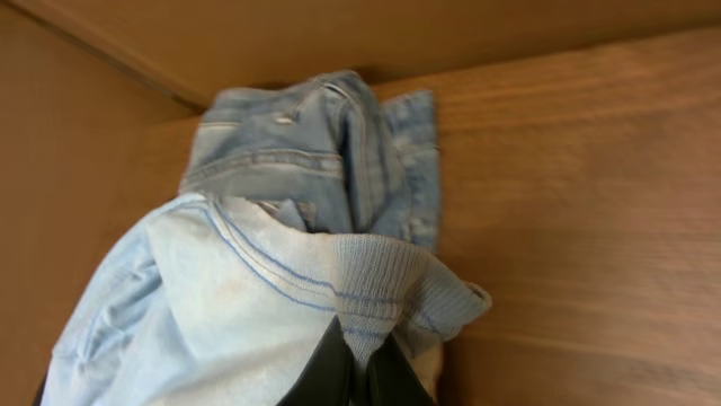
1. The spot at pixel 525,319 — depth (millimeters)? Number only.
183
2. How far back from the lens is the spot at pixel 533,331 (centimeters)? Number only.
18.0
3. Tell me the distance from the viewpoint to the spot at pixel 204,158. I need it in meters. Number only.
0.283
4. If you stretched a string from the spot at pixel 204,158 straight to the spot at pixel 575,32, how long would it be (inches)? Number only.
10.3
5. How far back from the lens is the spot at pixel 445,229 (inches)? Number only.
8.7
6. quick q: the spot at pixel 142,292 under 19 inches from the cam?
Yes
